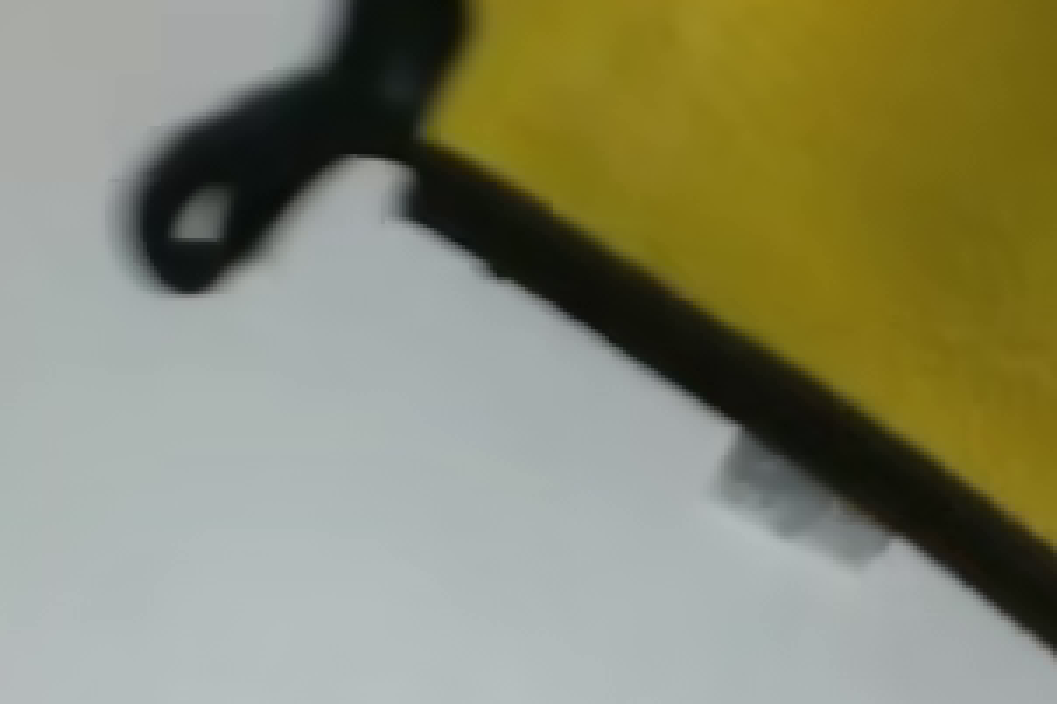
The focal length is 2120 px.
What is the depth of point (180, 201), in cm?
33.6
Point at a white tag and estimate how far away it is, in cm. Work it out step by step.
Location: (796, 499)
Endpoints: (724, 461), (872, 555)
Size in the image = √((872 − 724)² + (555 − 461)²) = 175 px
Real size ≈ 2.5 cm
Distance from the camera = focal length × real size ÷ size in the image = 2120 × 2.5 ÷ 175 = 30.3 cm
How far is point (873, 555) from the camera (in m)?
0.303
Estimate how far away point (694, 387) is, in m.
0.300
